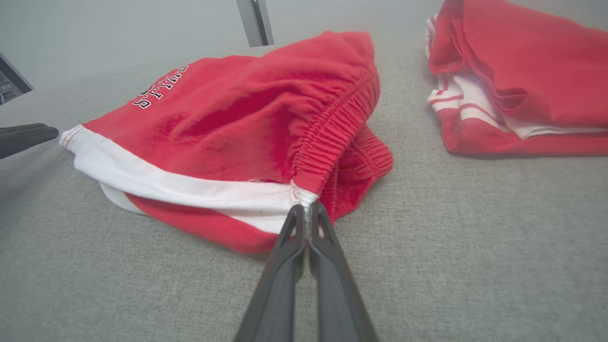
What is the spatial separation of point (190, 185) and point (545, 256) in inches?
7.02

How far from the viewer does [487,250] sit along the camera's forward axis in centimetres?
11.2

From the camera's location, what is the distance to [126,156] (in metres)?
0.137

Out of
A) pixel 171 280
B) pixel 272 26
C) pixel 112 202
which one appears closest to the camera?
pixel 171 280

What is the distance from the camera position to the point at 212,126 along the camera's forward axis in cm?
11.8

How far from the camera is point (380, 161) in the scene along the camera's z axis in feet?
0.428

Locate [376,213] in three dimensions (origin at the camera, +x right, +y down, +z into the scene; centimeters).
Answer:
(4.1, 1.3, 13.1)

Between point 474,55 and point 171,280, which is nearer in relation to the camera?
point 171,280

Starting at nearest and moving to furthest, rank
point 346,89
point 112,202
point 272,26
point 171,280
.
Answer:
point 346,89, point 171,280, point 112,202, point 272,26

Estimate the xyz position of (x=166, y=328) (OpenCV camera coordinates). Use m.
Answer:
(-0.068, 0.070, 0.115)

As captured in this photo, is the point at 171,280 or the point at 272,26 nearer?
the point at 171,280

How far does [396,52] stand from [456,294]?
10.52 inches

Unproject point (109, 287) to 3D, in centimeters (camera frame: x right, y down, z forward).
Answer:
(-11.3, 5.6, 13.2)

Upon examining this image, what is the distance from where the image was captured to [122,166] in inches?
5.33

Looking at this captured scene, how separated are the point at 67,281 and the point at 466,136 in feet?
0.850

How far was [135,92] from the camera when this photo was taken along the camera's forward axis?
0.295 meters

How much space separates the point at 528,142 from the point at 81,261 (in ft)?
0.948

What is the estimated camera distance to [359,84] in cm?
10.2

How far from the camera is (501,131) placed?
14.0cm

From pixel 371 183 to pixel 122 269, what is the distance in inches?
6.10

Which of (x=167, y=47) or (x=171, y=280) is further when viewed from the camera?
(x=167, y=47)

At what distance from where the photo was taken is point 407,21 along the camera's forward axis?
21.60 inches

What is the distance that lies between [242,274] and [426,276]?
3.59 inches
